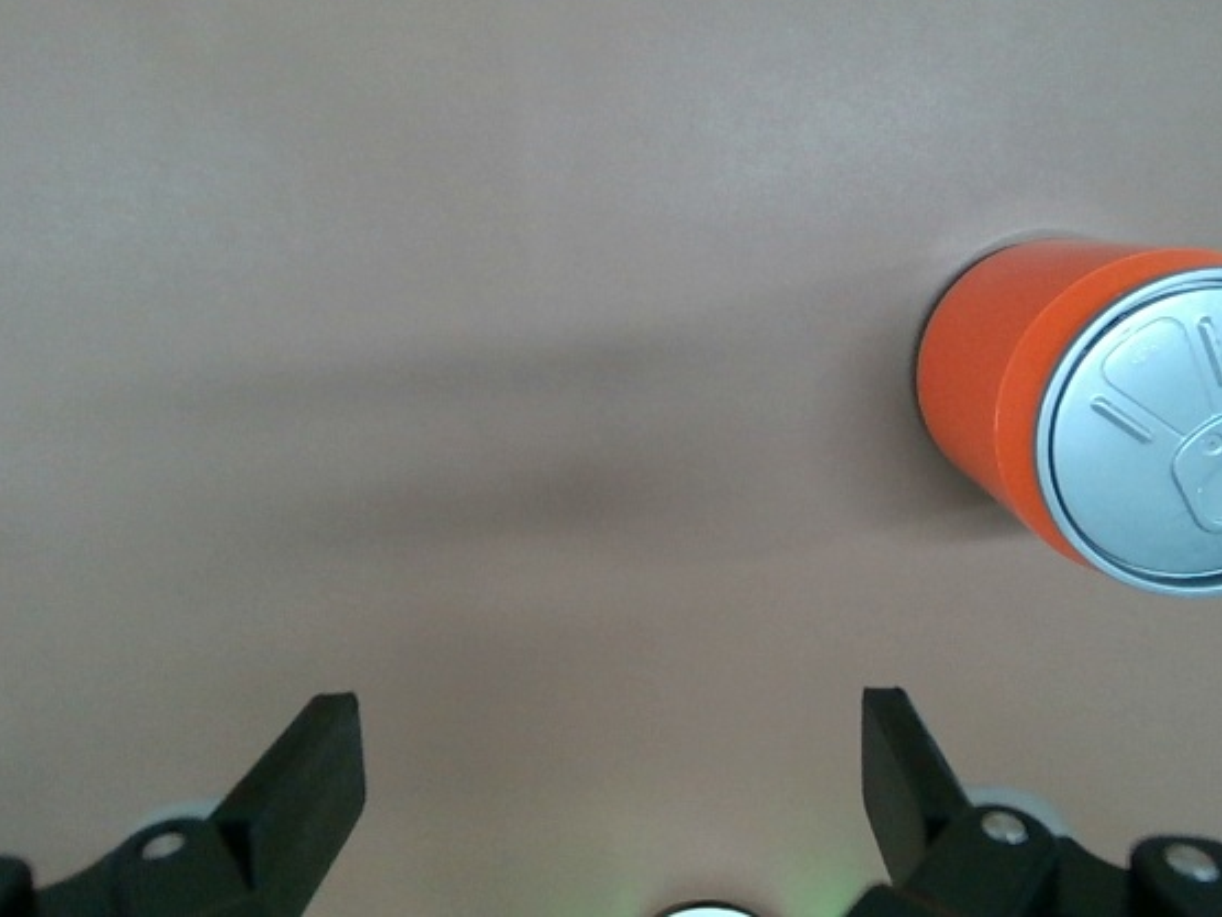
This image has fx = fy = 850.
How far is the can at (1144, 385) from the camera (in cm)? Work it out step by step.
Actual size ≈ 16.8 cm
Opposite edges: (1130, 584), (1154, 248)
Apparent size = √((1154 - 1130)² + (584 - 248)²) = 337 px
Depth = focal length × actual size / apparent size = 850 × 16.8 / 337 = 42.4 cm
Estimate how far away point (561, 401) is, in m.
0.623
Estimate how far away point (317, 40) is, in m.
0.580
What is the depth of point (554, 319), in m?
0.611
